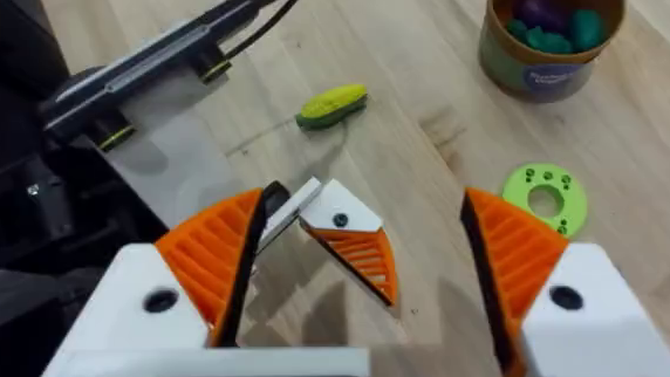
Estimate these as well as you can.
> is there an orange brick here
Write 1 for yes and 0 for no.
0
> Give the depth of the wedge seen at (x=346, y=245) relative to the camera. Report lengths in mm. Reply in plain English.
Depth: 319 mm.
